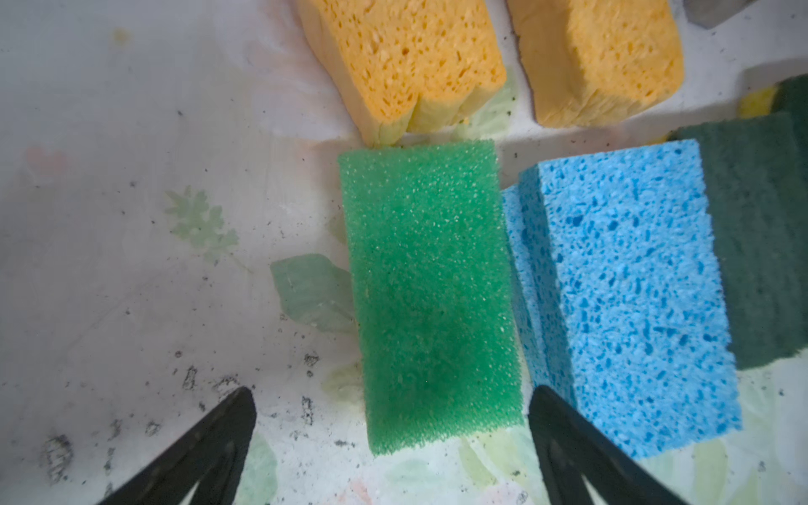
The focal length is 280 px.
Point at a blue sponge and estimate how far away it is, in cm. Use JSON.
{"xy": [621, 311], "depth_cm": 11.6}
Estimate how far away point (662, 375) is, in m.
0.118
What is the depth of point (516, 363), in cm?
11.8
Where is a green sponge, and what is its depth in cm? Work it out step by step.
Pixel: (422, 198)
Edge pixels: (354, 304), (510, 287)
Size in the image = √((510 - 354)² + (304 - 287)²) = 157 px
Real size ≈ 6.4 cm
Distance = focal length × real size / size in the image = 280 × 6.4 / 157 = 11.4 cm
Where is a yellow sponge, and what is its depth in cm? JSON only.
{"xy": [599, 49], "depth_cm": 11.7}
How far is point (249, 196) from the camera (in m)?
0.129
